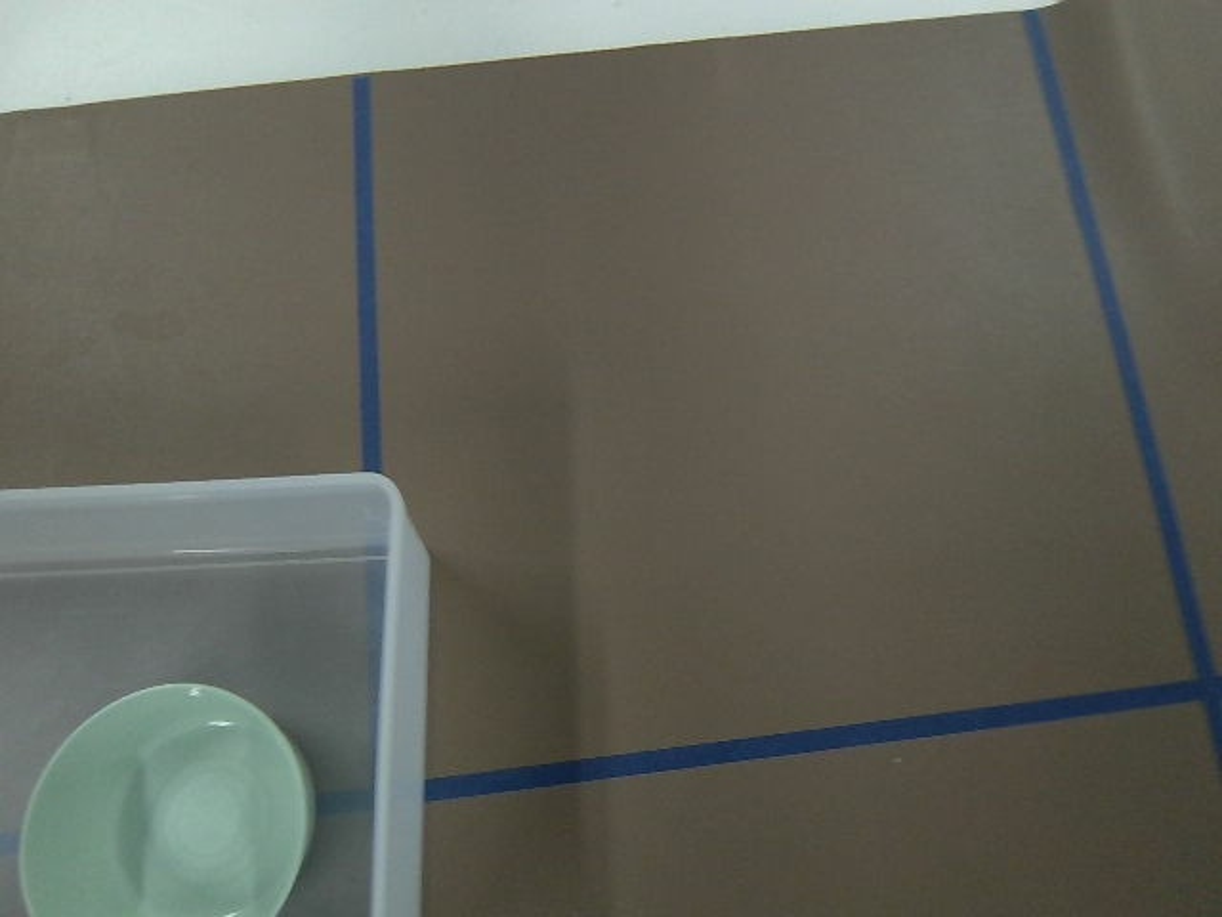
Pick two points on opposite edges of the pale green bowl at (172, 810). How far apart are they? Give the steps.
True size ≈ 12.0 cm
Edge pixels: (31, 800), (312, 800)
Size in the image = 312 - 31 = 281 px
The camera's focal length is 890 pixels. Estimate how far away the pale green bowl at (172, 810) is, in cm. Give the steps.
Depth = focal length · true size / size in the image = 890 · 12.0 / 281 = 38.0 cm
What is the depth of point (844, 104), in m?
0.516
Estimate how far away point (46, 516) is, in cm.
37.7
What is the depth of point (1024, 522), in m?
0.449
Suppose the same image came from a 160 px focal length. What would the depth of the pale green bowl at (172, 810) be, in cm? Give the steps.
Depth = focal length · true size / size in the image = 160 · 12.0 / 281 = 6.8 cm
